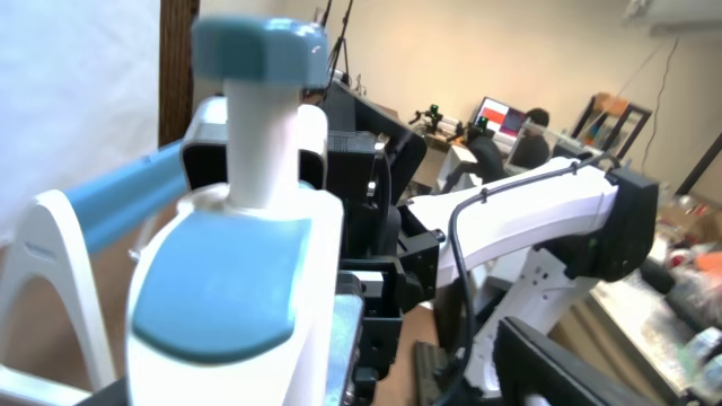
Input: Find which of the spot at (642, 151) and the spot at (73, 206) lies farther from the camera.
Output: the spot at (642, 151)
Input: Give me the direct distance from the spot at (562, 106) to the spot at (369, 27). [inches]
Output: 81.1 in
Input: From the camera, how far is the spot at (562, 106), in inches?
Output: 142.5 in
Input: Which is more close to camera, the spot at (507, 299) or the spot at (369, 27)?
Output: the spot at (507, 299)
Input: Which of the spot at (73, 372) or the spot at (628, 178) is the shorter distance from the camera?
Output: the spot at (628, 178)
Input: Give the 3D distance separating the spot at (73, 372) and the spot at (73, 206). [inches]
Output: 10.8 in
